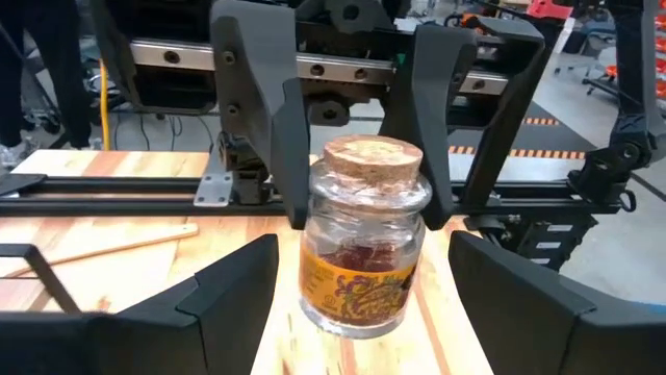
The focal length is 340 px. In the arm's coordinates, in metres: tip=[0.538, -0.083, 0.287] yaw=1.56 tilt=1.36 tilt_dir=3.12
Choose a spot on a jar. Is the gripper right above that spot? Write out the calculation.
Jar: pixel (362, 255)
Spot straight below the gripper: (366, 249)
Error right in the picture ≈ -0.003 m
Error up in the picture ≈ -0.011 m
Picture right, in the arm's axes = (cos(yaw), sin(yaw)) = (cos(1.56), sin(1.56)) = (0.011, 1.000)
Picture up, in the arm's axes = (-sin(yaw), cos(yaw)) = (-1.000, 0.011)
Move = error right × picture right + error up × picture up = -0.003 × (0.011, 1.000) + (-0.011) × (-1.000, 0.011) = (0.011, -0.003) m
New position = tip + move = (0.538, -0.083) + (0.011, -0.003) = (0.549, -0.086) m
Distance to move = √(0.011² + (-0.003)²) = 0.011 m
Lined up (within 0.02 m)? 0.011 < 0.02, so yes
